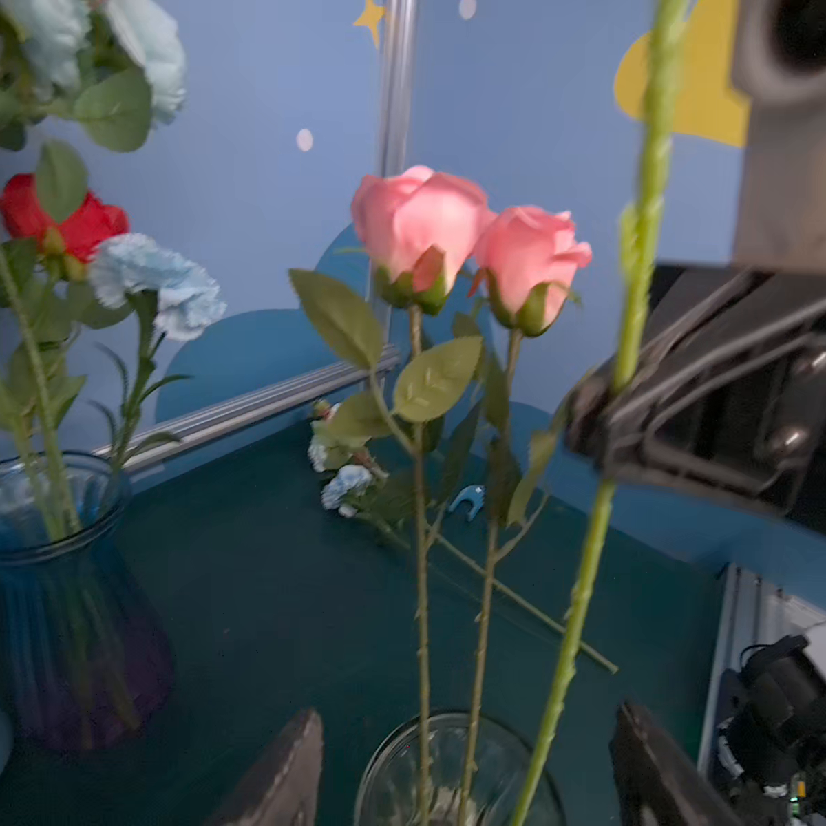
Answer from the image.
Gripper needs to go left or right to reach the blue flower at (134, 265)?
left
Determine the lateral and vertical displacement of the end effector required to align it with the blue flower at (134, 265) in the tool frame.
19.9cm to the left, then 5.1cm up
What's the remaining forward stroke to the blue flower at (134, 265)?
roughly 22.7cm
